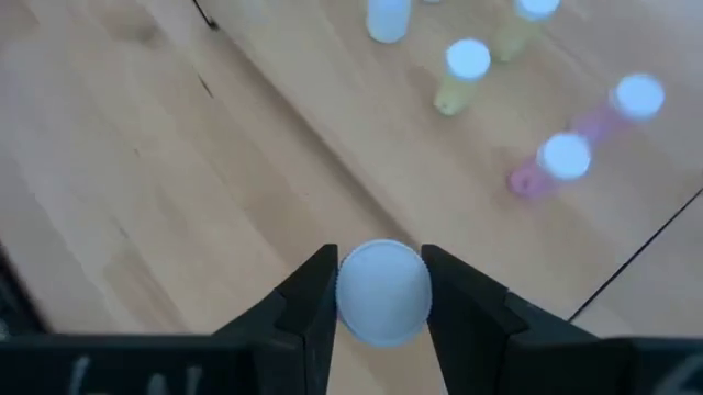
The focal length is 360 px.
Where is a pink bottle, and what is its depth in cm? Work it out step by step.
Pixel: (557, 166)
Opposite edges: (540, 148), (558, 184)
Size in the image = √((558 − 540)² + (184 − 148)²) = 40 px
True size ≈ 2.4 cm
Distance = focal length × true size / size in the image = 360 × 2.4 / 40 = 21.6 cm
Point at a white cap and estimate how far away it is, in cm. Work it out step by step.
Pixel: (385, 285)
Opposite edges: (383, 239), (383, 346)
Size in the image = 346 − 239 = 107 px
True size ≈ 2.7 cm
Distance = focal length × true size / size in the image = 360 × 2.7 / 107 = 9.1 cm
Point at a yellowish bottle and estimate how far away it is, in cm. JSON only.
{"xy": [467, 53], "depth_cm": 21.9}
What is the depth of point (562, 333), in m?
0.06
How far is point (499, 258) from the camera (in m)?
0.25
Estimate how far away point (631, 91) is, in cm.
20.9
